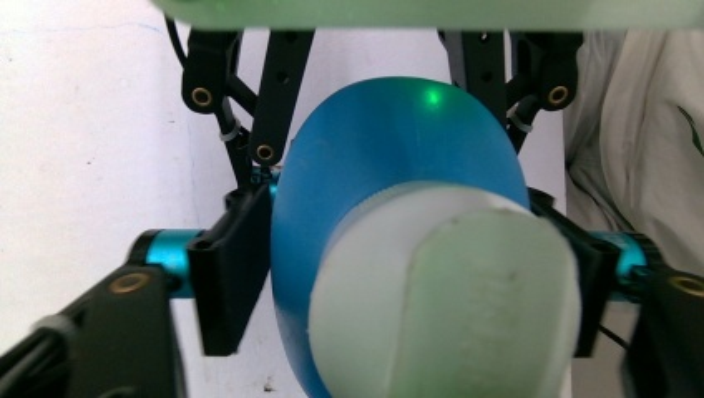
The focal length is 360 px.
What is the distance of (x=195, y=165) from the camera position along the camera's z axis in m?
0.28

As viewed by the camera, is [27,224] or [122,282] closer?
[122,282]

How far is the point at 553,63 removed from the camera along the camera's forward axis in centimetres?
10.0

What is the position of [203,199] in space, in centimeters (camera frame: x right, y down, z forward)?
(-11.7, 0.1, 28.2)

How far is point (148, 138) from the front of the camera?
278 millimetres

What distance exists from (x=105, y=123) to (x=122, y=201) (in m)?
0.06

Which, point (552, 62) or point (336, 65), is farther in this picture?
point (336, 65)

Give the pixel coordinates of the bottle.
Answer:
(391, 166)

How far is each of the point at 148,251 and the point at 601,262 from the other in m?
0.09

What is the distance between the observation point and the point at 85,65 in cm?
27.3

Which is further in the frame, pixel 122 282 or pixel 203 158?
pixel 203 158

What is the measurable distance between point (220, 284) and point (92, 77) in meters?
0.29

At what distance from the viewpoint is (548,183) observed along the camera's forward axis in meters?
0.30

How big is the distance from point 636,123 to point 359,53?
1.046 feet

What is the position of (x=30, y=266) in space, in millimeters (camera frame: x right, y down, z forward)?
(-250, 52, 278)

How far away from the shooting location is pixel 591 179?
431 millimetres

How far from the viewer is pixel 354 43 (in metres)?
0.28

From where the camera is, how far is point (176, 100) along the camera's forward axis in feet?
0.91
